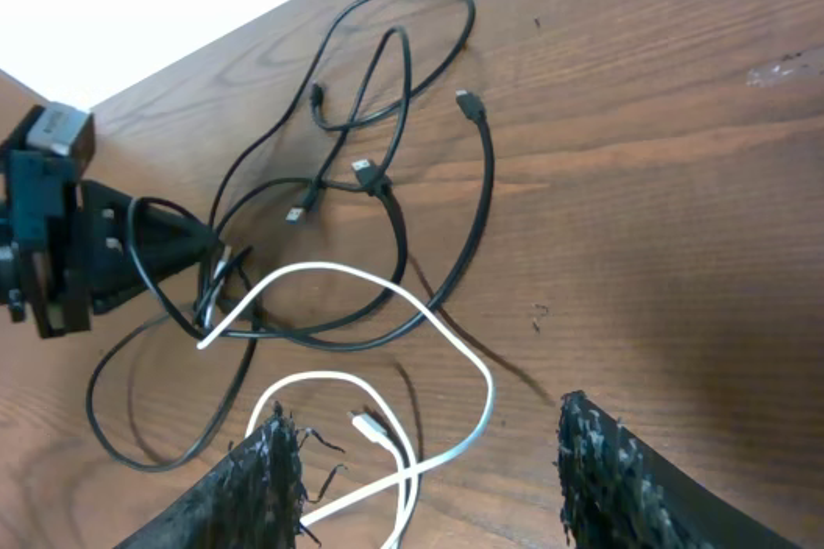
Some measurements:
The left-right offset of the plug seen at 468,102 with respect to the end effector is 0.035 meters to the right.
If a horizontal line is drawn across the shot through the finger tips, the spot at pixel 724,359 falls above it.
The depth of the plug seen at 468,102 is 0.338 meters.
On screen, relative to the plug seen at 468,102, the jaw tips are lower.
